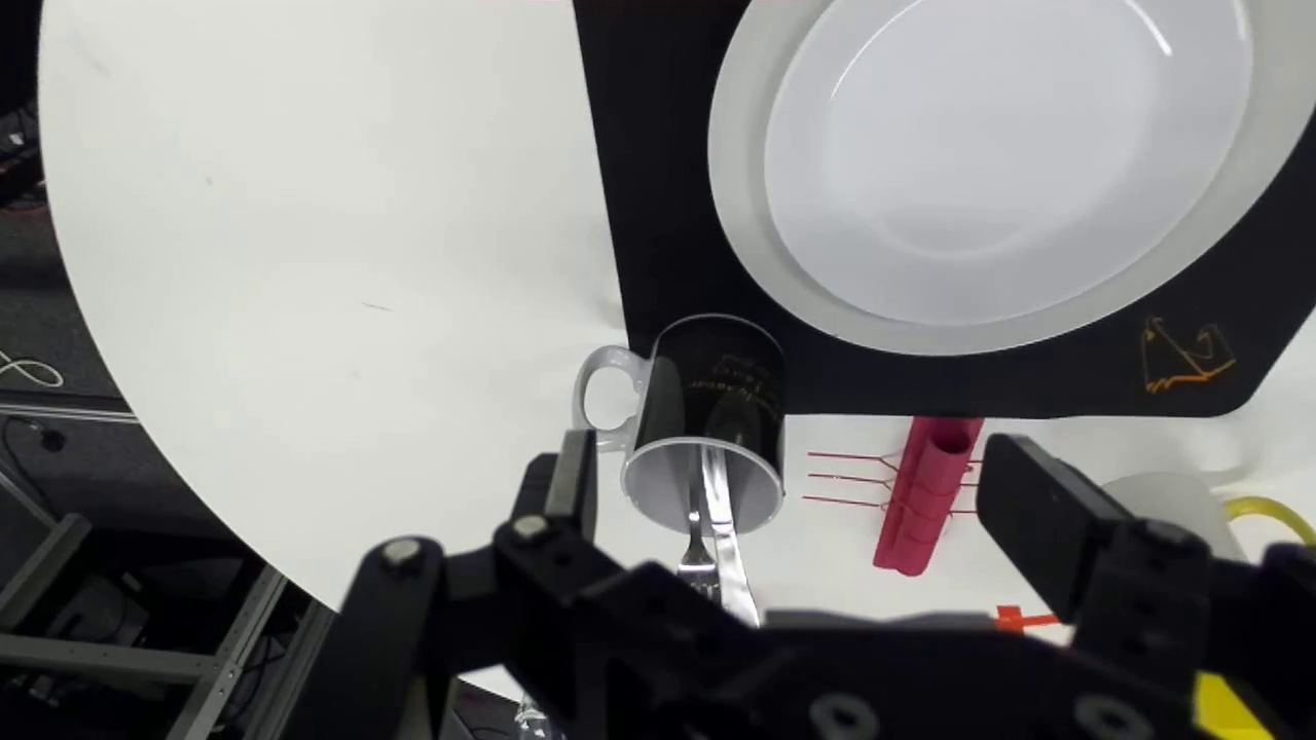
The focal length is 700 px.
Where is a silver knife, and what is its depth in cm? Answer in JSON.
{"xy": [727, 549], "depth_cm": 39.8}
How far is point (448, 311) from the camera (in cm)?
45.0
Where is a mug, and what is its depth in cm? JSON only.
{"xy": [721, 385], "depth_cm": 37.6}
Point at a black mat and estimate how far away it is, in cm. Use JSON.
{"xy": [659, 184], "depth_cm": 36.6}
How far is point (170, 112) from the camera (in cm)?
37.4
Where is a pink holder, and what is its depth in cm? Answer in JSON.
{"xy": [928, 493], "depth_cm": 48.1}
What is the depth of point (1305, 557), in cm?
10.7
